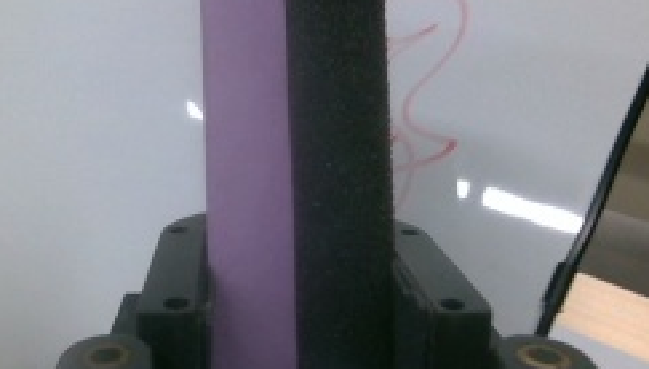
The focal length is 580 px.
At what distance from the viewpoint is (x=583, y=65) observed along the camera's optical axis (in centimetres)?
18.4

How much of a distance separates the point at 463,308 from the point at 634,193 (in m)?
1.453

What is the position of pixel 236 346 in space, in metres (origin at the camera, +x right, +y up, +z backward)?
(-0.013, -0.024, -0.085)

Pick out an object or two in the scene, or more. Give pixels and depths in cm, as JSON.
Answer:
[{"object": "eraser", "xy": [292, 148], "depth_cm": 8.9}, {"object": "red scribble", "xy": [450, 145], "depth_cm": 18.7}]

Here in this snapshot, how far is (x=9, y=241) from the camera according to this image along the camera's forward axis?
8.73 inches

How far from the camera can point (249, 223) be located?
87 mm

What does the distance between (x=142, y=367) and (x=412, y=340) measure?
0.037 metres

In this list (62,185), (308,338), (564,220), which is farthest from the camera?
(62,185)

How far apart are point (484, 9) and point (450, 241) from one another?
0.248 ft

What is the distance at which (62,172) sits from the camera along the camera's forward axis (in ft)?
0.736

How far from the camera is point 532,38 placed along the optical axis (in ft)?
0.625

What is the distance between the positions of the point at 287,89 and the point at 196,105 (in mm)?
134

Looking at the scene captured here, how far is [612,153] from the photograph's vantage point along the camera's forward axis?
175mm

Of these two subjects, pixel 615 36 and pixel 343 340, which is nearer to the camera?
pixel 343 340

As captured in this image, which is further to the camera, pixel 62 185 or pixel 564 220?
pixel 62 185

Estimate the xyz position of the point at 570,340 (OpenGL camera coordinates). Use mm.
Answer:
(140, -91, -354)

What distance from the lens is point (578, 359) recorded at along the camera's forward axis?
0.248ft

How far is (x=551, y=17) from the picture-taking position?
0.191m
